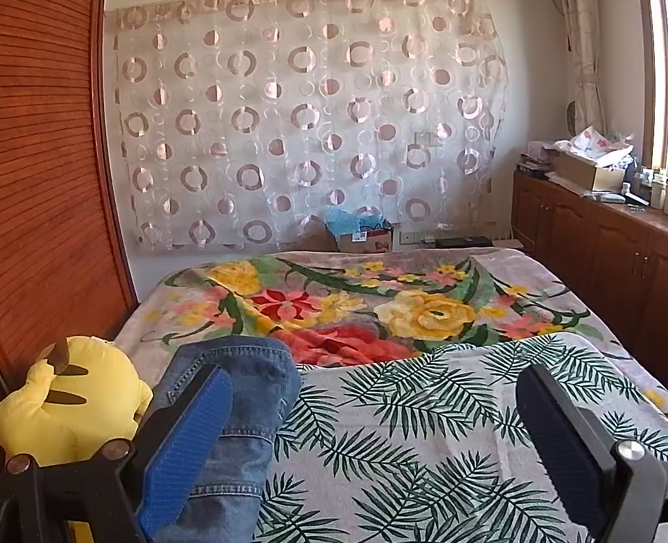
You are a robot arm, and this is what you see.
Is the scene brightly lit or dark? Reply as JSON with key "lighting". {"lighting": "bright"}
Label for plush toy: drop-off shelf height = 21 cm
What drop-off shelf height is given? The drop-off shelf height given is 21 cm.
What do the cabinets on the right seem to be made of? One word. Wood
Of the floral blanket @ column 358, row 310 and the yellow plush toy @ column 67, row 399, which is a longer way from the camera? Reply in plain English. Probably the floral blanket.
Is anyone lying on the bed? No, nobody is lying on the bed.
I'd like to know the distance between the leaf-print sheet @ column 421, row 475 and the yellow plush toy @ column 67, row 399. I need it in feet. Round it. Reply in plain English. Around 2 feet, point to point.
